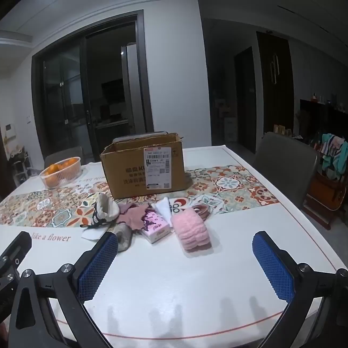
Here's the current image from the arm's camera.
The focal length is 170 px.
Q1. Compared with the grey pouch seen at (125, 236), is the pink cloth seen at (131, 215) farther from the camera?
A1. Yes

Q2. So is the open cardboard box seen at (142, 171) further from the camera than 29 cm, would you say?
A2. Yes

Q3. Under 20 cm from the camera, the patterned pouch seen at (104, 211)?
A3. No

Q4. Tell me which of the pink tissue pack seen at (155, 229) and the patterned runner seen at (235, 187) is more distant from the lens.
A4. patterned runner

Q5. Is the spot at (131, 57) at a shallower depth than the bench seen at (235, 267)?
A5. No

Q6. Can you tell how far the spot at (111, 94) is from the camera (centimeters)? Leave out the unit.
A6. 332.4

